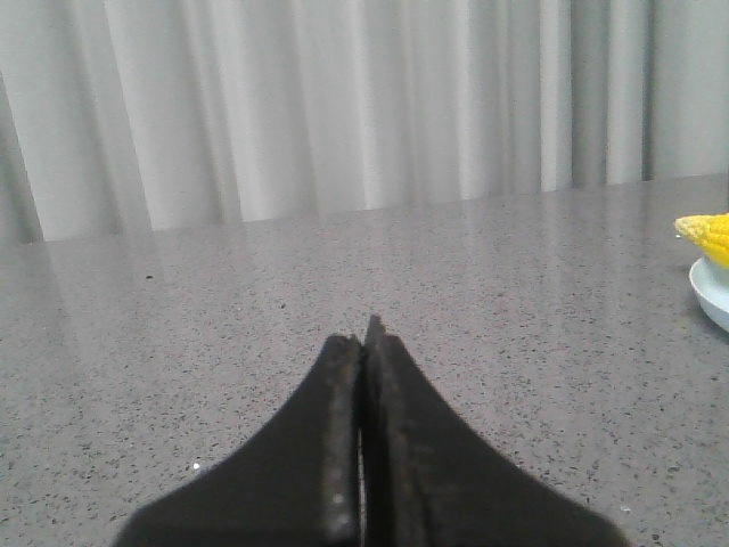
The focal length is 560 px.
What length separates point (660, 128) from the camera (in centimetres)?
74.2

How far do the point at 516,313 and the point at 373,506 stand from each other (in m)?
0.324

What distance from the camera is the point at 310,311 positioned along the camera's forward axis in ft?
1.444

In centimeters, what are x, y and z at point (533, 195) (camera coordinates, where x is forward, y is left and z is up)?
(73.3, -22.0, 6.9)

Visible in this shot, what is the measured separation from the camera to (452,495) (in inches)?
2.52

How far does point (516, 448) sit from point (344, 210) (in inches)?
21.31

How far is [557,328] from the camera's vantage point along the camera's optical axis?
1.206 feet

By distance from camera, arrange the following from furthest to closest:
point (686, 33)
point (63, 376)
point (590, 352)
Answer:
point (686, 33), point (63, 376), point (590, 352)

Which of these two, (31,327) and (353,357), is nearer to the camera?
(353,357)

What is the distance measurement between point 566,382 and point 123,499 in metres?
0.230

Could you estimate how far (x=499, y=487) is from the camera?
2.62 inches

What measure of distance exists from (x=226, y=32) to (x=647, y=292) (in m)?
0.558

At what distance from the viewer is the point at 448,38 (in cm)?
70.6

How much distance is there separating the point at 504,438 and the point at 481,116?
534mm

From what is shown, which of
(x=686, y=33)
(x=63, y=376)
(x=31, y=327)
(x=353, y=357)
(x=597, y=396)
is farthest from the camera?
(x=686, y=33)

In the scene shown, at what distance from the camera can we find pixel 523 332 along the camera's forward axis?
370 mm

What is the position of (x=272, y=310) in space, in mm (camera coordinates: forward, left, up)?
(452, 75, -50)

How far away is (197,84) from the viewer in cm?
72.7

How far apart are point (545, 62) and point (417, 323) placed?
1.518 feet

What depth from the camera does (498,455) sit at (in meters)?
0.075

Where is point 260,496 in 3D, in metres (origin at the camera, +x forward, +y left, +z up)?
(0.062, 0.012, -0.027)

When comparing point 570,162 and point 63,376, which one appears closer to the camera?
point 63,376

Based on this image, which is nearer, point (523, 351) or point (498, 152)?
point (523, 351)
